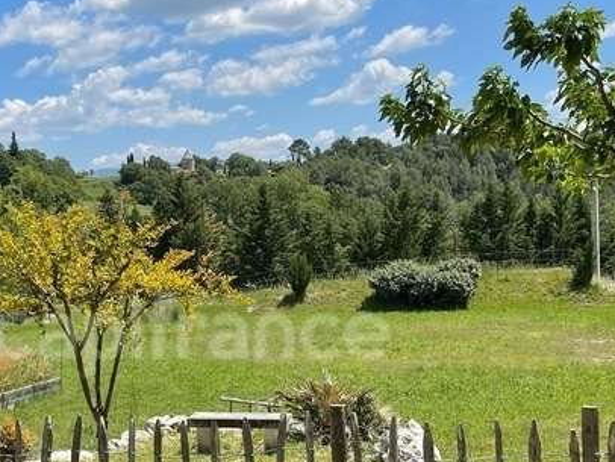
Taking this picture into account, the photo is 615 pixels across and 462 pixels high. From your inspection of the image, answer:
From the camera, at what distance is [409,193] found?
51.7 m

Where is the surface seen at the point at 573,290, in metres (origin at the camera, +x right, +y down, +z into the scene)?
(10.43, 2.40, 34.49)

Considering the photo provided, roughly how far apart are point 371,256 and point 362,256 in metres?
0.90

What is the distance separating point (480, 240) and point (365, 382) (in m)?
38.1

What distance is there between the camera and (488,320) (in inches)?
1166

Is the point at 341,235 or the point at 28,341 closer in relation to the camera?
the point at 28,341

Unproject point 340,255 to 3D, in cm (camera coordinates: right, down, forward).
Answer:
(197, 156, 5275)

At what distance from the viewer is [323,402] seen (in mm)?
11674

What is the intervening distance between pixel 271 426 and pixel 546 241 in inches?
1713

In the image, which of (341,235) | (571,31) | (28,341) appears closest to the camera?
(571,31)

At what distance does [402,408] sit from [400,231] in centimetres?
3567

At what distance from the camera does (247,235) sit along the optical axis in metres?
51.0

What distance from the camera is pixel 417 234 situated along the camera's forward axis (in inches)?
1978

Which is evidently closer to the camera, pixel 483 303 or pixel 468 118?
pixel 468 118

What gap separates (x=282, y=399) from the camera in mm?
12686

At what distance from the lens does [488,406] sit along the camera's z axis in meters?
14.8

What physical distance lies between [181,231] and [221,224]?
16.1 feet

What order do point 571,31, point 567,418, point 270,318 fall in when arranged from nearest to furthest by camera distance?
point 571,31, point 567,418, point 270,318

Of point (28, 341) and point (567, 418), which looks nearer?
point (567, 418)

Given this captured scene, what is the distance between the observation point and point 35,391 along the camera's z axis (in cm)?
1629

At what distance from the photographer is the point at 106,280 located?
11.3 m

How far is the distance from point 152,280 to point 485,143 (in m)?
5.79

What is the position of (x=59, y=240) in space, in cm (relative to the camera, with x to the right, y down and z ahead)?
(-343, 12, 1113)
